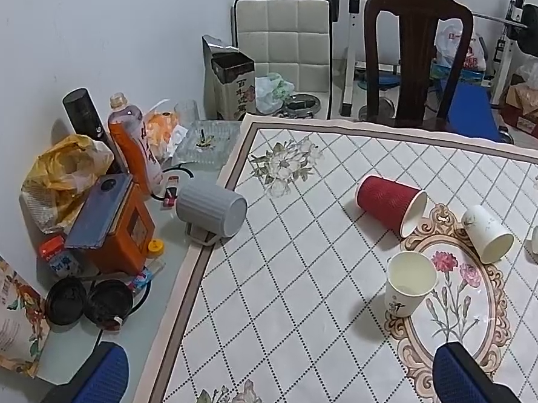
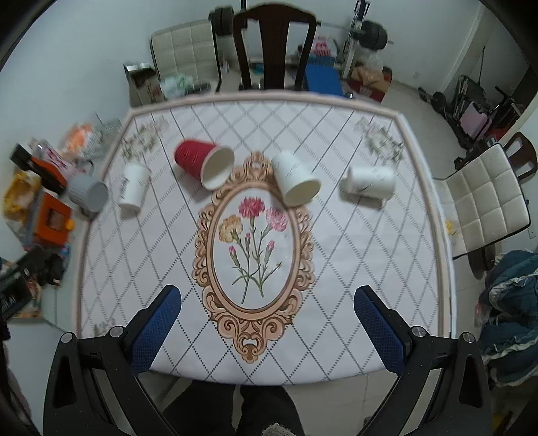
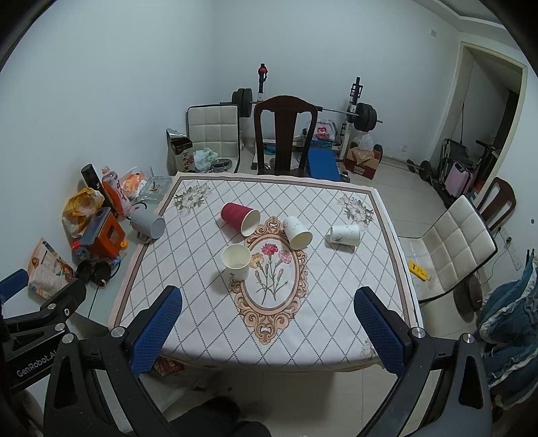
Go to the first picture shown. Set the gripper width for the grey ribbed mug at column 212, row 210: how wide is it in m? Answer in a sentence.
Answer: The width of the grey ribbed mug at column 212, row 210 is 0.132 meters.
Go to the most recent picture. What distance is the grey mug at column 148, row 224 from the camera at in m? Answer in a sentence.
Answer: Judging by eye, the grey mug at column 148, row 224 is 0.586 meters from the camera.
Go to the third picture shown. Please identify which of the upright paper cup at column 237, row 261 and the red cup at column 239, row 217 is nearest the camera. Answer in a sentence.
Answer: The upright paper cup at column 237, row 261 and the red cup at column 239, row 217 differ in depth, and the closer of them is the upright paper cup.
